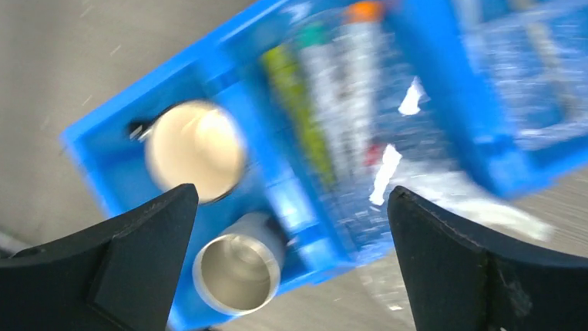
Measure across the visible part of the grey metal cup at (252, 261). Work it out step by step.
True size ≈ 9.2 cm
Edges: (203, 299), (284, 237)
Size in pixels = √((284 - 203)² + (299 - 237)²) = 102 px
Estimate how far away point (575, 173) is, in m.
0.323
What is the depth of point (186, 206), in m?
0.135
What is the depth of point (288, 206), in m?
0.255
